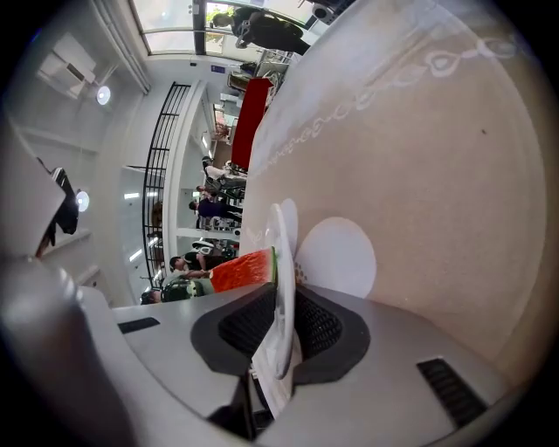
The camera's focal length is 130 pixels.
quick check: point (266, 114) or point (273, 128) closer to cam? Reply in plain English.
=> Point (266, 114) and point (273, 128) differ in depth, and the closer of them is point (273, 128).
quick check: point (306, 164) or point (181, 189) closer to cam? Reply in plain English.
=> Point (306, 164) and point (181, 189) differ in depth, and the closer of them is point (306, 164).
quick check: point (176, 121) or point (267, 202) closer to cam? Reply in plain English.
=> Point (176, 121) and point (267, 202) differ in depth, and the closer of them is point (267, 202).
Find out if point (320, 195) is farther than 20 cm from the camera
=> No
